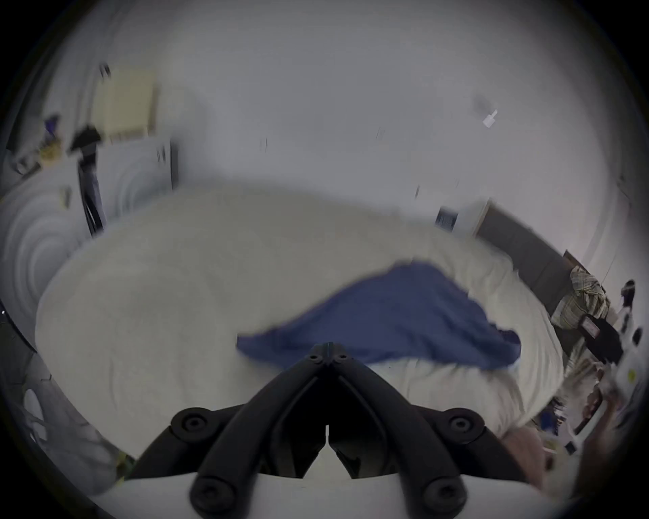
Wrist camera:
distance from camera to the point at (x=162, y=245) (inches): 16.1
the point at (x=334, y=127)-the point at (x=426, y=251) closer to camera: point at (x=426, y=251)
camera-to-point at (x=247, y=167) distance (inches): 40.2
